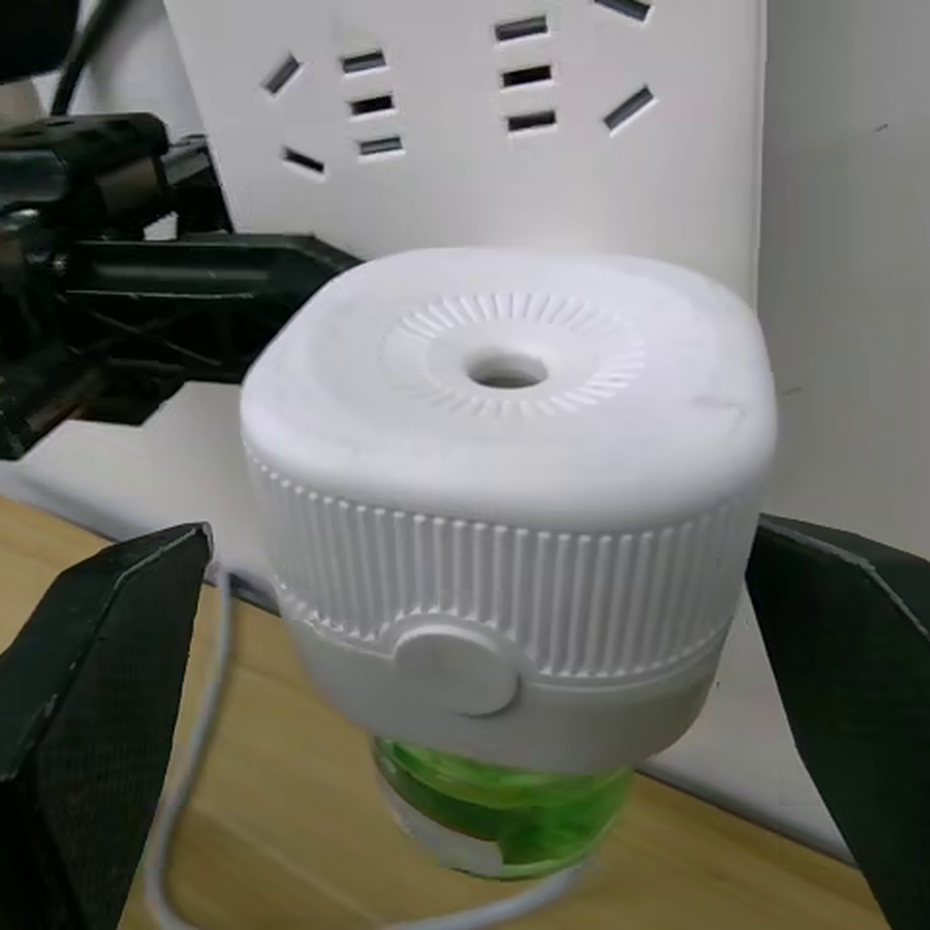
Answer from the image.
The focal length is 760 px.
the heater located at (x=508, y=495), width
Roughly 0.05 meters.

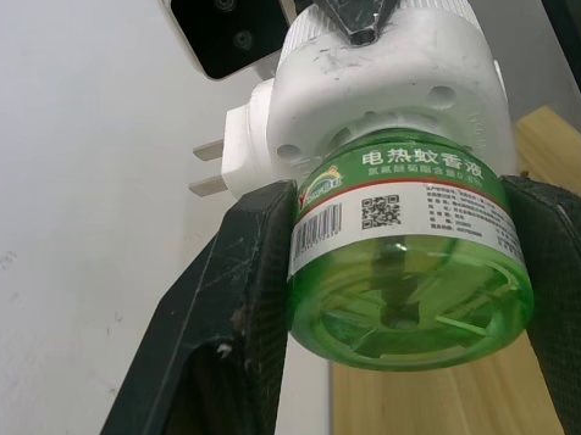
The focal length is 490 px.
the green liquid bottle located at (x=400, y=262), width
Roughly 0.04 meters.

